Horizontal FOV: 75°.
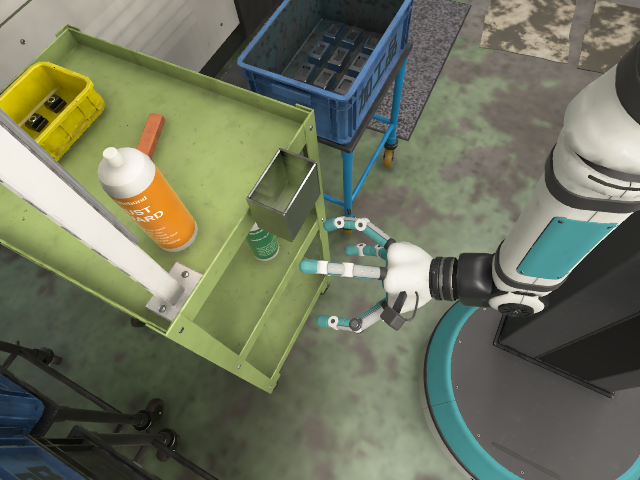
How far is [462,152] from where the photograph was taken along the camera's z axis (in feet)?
5.70

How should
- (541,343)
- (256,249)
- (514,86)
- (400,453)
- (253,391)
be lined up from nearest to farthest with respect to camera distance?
(256,249) < (541,343) < (400,453) < (253,391) < (514,86)

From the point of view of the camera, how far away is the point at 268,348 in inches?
49.94

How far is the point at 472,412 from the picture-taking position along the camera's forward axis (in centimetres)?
107.4

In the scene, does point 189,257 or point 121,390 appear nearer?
point 189,257

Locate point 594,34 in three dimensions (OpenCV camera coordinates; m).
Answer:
(1.308, -0.980, 1.972)

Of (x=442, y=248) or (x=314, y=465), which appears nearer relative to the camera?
(x=314, y=465)

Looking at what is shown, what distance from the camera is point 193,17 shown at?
5.248ft

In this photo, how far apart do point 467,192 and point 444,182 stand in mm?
98

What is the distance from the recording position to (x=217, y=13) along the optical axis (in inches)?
67.52

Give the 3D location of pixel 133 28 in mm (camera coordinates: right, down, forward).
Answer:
(-620, -703, 1376)

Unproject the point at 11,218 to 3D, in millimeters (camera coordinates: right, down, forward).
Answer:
(-508, -35, 681)

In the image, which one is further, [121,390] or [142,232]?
[121,390]

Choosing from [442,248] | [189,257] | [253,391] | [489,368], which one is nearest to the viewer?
[189,257]

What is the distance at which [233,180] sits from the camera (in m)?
0.69

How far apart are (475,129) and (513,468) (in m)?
1.31

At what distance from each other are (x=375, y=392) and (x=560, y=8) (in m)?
2.07

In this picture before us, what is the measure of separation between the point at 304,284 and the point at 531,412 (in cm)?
72.4

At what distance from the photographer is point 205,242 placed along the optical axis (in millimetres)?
638

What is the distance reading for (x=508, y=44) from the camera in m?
1.98

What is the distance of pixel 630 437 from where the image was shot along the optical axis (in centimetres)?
102.7

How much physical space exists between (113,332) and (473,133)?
1.64 metres

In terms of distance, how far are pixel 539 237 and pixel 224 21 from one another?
1791 millimetres
